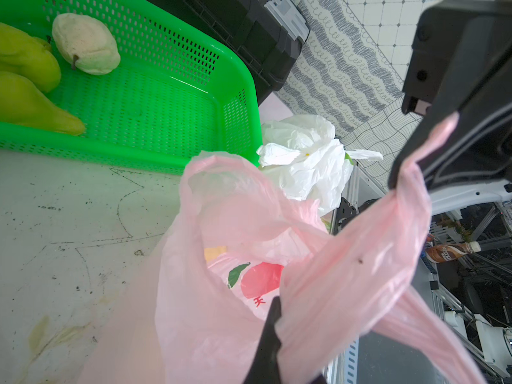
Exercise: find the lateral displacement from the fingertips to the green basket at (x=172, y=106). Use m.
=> left: 0.213 m
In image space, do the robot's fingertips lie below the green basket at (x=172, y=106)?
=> yes
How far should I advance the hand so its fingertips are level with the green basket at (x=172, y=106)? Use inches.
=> 14.6 in
